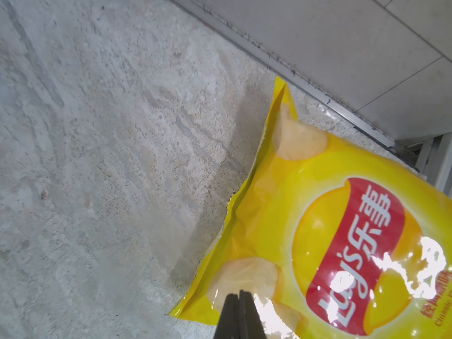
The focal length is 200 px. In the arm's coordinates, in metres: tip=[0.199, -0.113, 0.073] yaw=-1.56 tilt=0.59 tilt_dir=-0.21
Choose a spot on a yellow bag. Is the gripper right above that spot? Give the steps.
Yellow bag: at (351, 249)
Spot straight below the gripper: (227, 264)
Offset right in the image ≈ 0.061 m
Offset up in the image ≈ 0.021 m
Image right, in the arm's axes = (cos(yaw), sin(yaw)) = (cos(-1.56), sin(-1.56)) = (0.011, -1.000)
Image up, in the arm's axes = (-sin(yaw), cos(yaw)) = (1.000, 0.011)
Move = offset right * image right + offset up * image up = 0.061 * (0.011, -1.000) + 0.021 * (1.000, 0.011) = (0.022, -0.061) m
New position = tip + move = (0.199, -0.113) + (0.022, -0.061) = (0.221, -0.174) m
Distance to move = sqrt(0.022^2 + (-0.061)^2) = 0.065 m
Lined up (within 0.02 m)? 0.065 >= 0.02, so no
